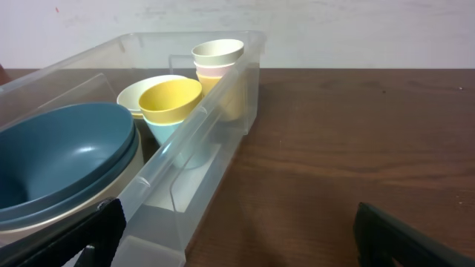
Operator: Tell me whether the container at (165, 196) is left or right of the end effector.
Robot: Left
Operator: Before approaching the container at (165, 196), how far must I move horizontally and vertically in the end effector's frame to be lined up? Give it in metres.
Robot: Left by 0.048 m, down by 0.039 m
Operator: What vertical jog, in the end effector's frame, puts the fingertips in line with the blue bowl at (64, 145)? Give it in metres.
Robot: Down by 0.073 m
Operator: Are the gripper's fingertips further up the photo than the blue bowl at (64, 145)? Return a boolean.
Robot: False
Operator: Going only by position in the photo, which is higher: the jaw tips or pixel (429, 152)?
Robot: Pixel (429, 152)
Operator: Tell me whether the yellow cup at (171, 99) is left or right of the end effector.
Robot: Left
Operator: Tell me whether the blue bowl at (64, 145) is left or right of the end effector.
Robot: Left
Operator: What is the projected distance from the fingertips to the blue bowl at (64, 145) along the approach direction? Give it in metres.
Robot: 0.201 m
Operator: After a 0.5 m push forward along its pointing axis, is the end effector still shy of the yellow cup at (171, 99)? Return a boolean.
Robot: False
